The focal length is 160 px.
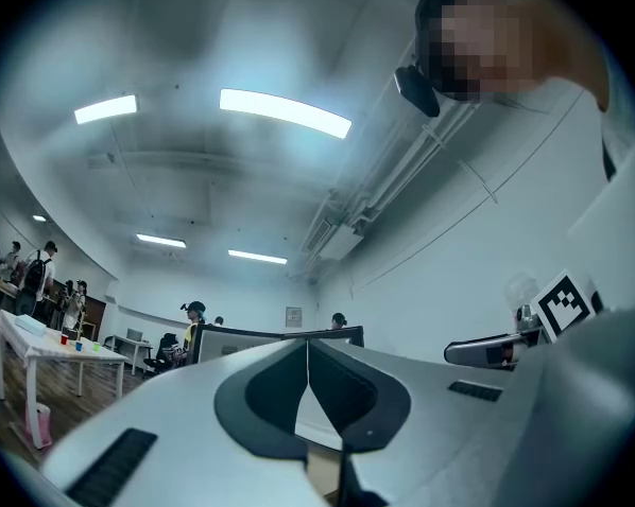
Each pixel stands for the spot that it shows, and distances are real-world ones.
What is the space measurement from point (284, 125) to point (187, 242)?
11.899ft

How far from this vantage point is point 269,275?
15.139 ft

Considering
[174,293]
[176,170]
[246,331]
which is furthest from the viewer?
[174,293]

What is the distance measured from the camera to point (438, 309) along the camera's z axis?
1.505m

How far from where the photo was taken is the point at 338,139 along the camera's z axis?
1985 mm

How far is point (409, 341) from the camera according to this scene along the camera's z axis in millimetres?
1722

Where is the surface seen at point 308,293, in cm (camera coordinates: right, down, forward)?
(-27.9, 124.2, 486.8)

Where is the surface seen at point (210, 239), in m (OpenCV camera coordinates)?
(-2.591, -0.367, 3.454)

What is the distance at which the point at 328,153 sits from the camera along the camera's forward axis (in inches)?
85.21

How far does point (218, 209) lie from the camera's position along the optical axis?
9.218 ft

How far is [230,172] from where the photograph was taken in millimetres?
2183

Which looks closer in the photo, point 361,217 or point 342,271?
point 361,217

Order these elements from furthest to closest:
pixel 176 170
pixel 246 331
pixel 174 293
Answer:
pixel 174 293
pixel 176 170
pixel 246 331

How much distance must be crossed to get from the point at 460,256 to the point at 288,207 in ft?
9.005

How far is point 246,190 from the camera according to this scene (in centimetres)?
255.0

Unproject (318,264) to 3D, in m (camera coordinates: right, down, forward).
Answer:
(0.015, 0.305, 4.346)

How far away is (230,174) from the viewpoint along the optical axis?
2168 millimetres

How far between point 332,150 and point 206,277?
4.299 meters

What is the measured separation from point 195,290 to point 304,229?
331.4 centimetres

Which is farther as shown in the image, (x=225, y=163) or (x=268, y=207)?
(x=268, y=207)

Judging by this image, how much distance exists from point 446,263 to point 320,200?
2.060 m

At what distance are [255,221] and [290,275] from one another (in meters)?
1.927

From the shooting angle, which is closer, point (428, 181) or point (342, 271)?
point (428, 181)
